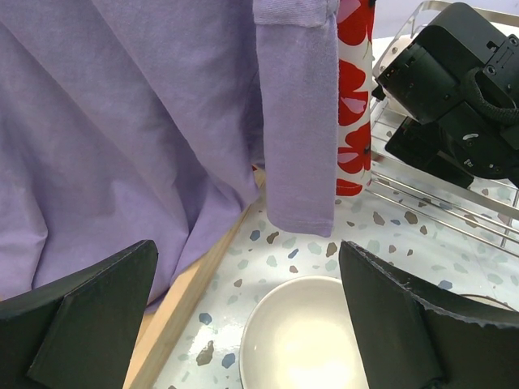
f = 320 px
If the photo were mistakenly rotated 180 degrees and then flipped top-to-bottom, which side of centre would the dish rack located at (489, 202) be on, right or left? left
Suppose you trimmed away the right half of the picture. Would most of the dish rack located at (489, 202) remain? no
